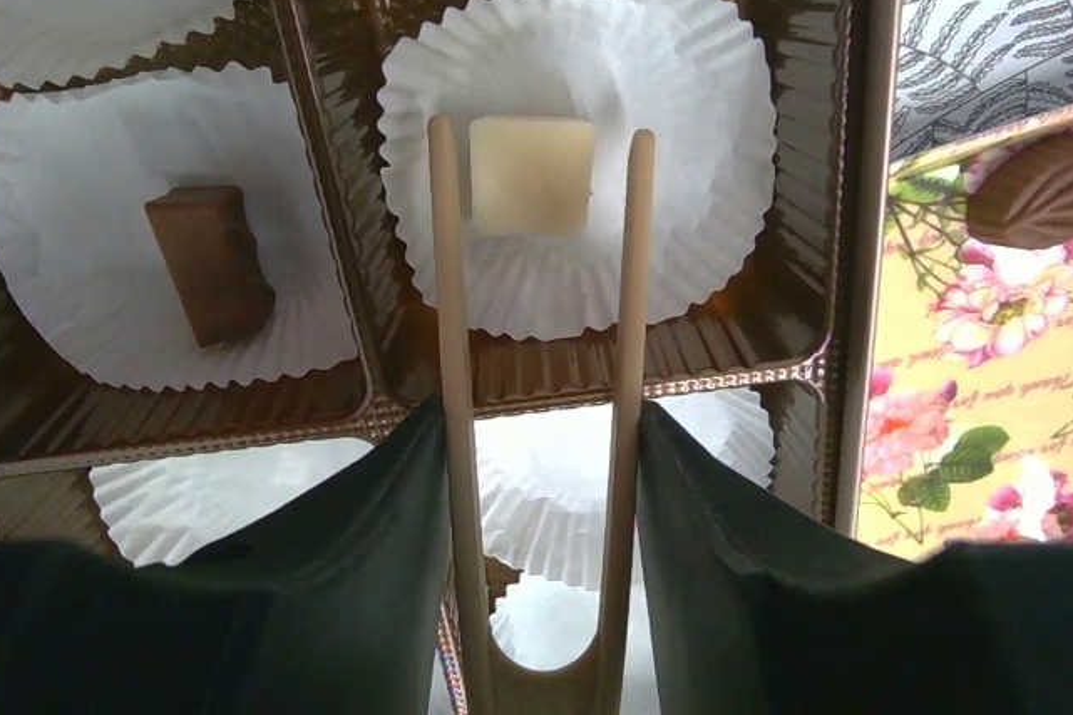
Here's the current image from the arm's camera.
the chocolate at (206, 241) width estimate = 19 mm
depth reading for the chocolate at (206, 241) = 161 mm
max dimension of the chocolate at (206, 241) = 36 mm
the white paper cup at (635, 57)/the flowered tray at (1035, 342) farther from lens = the flowered tray
